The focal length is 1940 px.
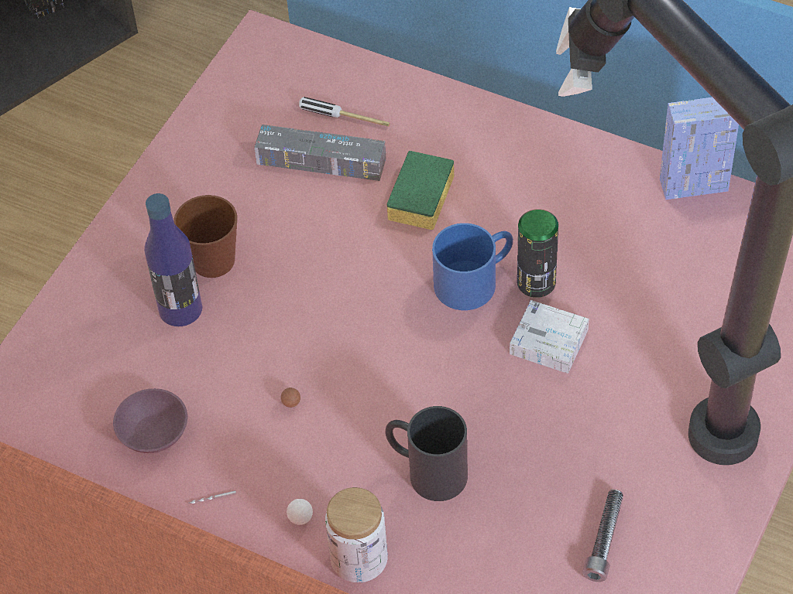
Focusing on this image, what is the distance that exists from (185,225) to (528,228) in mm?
477

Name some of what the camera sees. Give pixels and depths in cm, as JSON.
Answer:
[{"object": "can", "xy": [537, 253], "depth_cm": 255.0}, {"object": "bowl", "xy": [150, 420], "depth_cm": 253.7}]

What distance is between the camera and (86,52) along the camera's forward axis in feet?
12.922

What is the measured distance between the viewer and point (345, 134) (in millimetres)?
2821

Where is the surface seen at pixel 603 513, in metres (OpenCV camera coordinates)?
(0.258, 0.270, 2.410)

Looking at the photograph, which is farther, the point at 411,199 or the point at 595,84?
the point at 595,84

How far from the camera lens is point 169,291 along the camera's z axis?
256.5 centimetres

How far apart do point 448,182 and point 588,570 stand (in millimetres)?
644

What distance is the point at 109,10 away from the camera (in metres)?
4.002

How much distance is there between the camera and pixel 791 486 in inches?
129.75

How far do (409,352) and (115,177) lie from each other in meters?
1.334

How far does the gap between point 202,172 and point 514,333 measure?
53.9cm

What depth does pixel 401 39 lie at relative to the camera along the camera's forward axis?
120.62 inches

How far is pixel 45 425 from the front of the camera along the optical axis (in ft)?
8.342

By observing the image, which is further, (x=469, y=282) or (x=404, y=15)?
(x=404, y=15)

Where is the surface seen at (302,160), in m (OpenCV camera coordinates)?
(-0.134, -0.195, 2.764)

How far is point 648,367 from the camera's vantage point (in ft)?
8.400

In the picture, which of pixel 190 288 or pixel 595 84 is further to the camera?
pixel 595 84
